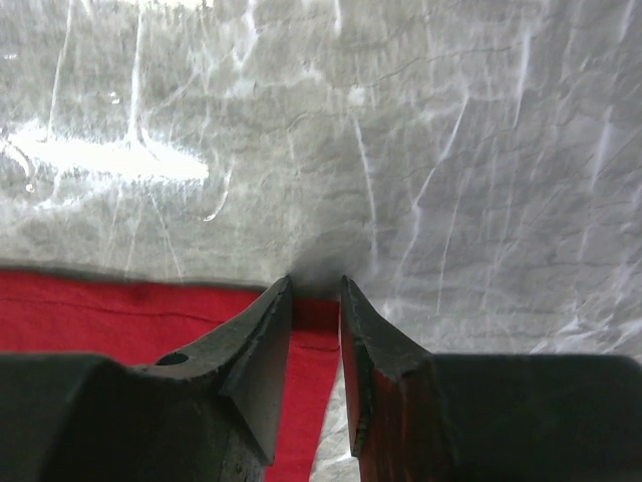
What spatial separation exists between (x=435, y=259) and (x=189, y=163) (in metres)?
0.091

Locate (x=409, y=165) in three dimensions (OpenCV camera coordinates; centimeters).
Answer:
(2.6, -2.3, 12.5)

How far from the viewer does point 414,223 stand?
0.136 m

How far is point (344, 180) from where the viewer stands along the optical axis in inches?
5.05

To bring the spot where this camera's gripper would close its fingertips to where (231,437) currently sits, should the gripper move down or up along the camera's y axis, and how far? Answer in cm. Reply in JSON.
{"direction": "down", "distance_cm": 1.7}

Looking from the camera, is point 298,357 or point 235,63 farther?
point 298,357

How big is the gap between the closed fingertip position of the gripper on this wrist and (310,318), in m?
0.015

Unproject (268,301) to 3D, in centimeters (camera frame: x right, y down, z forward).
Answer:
(-1.8, 1.9, 11.9)

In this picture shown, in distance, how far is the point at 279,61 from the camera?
0.362 feet

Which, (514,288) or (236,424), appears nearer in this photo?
(236,424)

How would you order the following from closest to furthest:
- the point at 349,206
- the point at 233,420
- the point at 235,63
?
the point at 233,420 → the point at 235,63 → the point at 349,206

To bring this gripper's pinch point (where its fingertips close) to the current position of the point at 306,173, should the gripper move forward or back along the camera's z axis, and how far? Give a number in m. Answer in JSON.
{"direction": "back", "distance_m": 0.022}

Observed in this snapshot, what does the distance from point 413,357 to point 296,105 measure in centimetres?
7.9

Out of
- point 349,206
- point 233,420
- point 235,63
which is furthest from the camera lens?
point 349,206

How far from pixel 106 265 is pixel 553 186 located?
0.161 metres

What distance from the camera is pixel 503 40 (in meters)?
0.106

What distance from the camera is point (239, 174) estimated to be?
12.8cm

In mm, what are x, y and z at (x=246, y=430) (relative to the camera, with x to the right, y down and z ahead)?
(-17, 38, 79)

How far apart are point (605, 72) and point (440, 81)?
46mm

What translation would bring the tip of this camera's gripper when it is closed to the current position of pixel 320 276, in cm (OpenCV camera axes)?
(0.2, -0.4, -0.1)

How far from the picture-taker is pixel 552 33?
0.105m

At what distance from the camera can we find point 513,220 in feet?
0.441

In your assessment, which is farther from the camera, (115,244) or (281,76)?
(115,244)

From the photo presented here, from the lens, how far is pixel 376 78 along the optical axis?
11.2 cm

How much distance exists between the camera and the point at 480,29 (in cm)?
10.5

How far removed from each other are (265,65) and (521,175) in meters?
0.086

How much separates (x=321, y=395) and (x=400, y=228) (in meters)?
0.092
